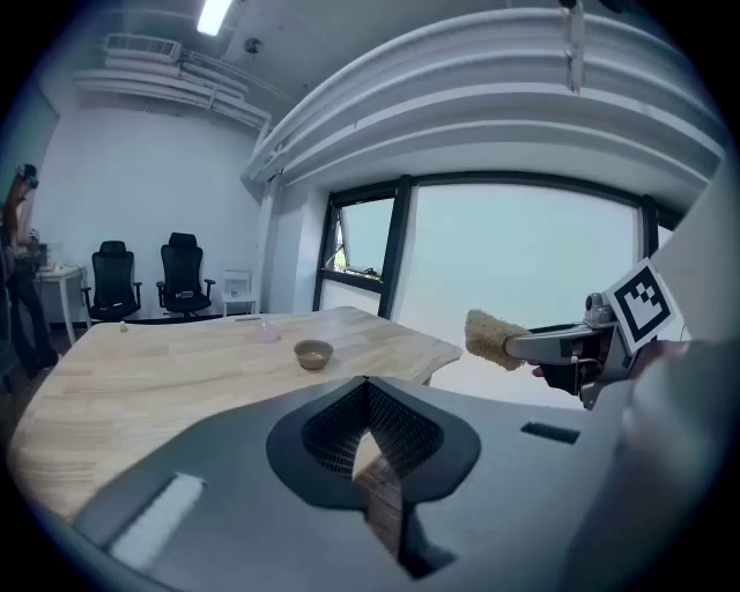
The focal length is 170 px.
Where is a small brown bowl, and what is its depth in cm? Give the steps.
Location: (312, 354)
Endpoints: (296, 355), (331, 355)
Span in the image = 331 - 296 = 35 px
Real span: about 10.6 cm
Distance = focal length * real span / span in the image = 170 * 10.6 / 35 = 51.5 cm
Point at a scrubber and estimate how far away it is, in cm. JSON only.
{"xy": [493, 338], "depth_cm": 19.0}
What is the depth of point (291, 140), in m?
1.246
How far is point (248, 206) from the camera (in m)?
2.041
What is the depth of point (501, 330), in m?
0.188
